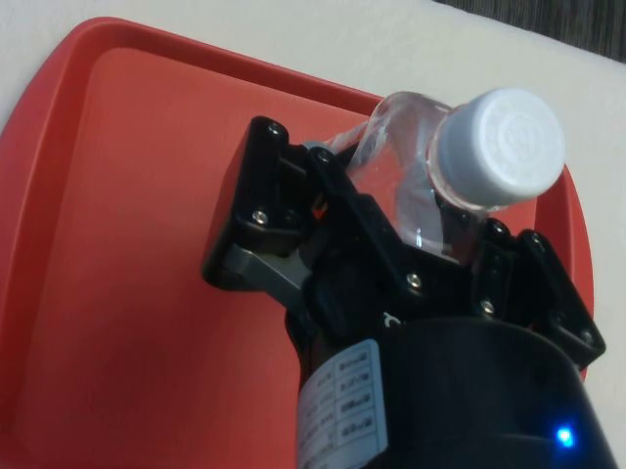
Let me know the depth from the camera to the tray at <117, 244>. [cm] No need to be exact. 35cm.
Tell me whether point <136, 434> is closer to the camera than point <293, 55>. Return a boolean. True
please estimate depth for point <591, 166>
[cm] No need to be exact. 47cm.
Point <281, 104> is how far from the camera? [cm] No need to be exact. 39cm.
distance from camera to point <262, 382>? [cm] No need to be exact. 37cm.
